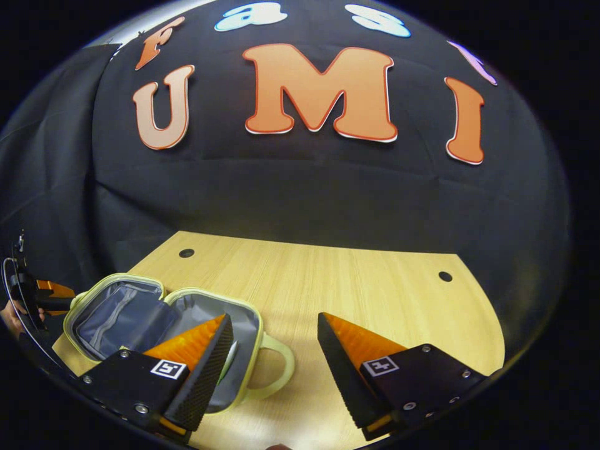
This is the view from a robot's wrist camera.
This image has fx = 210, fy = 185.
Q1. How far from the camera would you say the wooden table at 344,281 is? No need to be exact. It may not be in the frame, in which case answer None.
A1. Around 50 centimeters.

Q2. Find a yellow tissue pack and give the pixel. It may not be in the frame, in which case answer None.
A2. None

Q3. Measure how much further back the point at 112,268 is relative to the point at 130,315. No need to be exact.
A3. About 42 centimeters.

